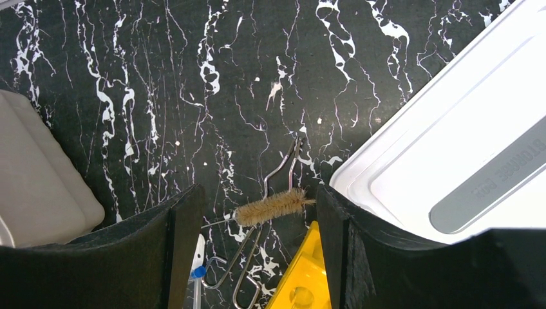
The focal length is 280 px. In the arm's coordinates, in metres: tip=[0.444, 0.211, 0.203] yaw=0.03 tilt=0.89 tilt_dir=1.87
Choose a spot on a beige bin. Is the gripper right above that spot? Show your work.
Beige bin: at (51, 210)
Spot straight below the gripper: (312, 167)
Offset right in the image ≈ -0.298 m
Offset up in the image ≈ -0.051 m
Image right, in the arm's axes = (cos(yaw), sin(yaw)) = (cos(0.03), sin(0.03)) = (1.000, 0.030)
Image up, in the arm's axes = (-sin(yaw), cos(yaw)) = (-0.030, 1.000)
Move = offset right × image right + offset up × image up = -0.298 × (1.000, 0.030) + (-0.051) × (-0.030, 1.000) = (-0.296, -0.060) m
Target = tip + move = (0.444, 0.211) + (-0.296, -0.060) = (0.148, 0.151) m
Length of the move = √((-0.296)² + (-0.060)²) = 0.302 m
Lined up (within 0.02 m)? 0.302 ≥ 0.02, so no
